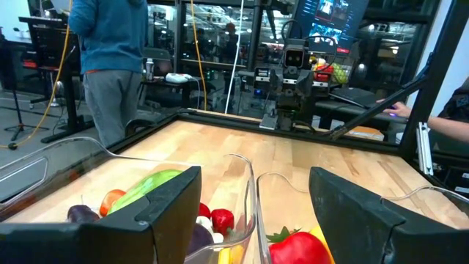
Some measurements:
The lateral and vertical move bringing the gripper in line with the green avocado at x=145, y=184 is twelve centimetres left and nine centimetres down.
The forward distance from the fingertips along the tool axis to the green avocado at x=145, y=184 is fourteen centimetres.
